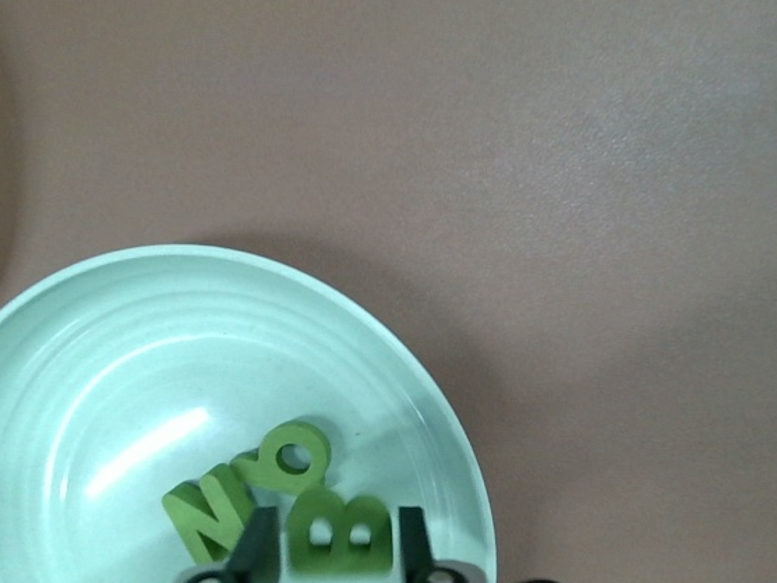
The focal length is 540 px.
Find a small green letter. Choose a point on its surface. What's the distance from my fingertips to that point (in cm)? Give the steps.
Where the fingertips would meet: pixel (337, 533), depth: about 16.4 cm
Small green letter: pixel (265, 470), depth: about 18.1 cm
Ahead = object depth - fingertip depth = 18.1 - 16.4 = 1.7 cm
Right of the fingertips: about -2.5 cm
Down from the fingertips: about -1.5 cm
Total distance = sqrt(ahead^2 + right^2 + down^2) = sqrt(1.7^2 + (-2.5)^2 + (-1.5)^2) = 3.4 cm
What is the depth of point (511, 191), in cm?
17.9
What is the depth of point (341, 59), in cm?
18.2
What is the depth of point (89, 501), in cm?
20.1
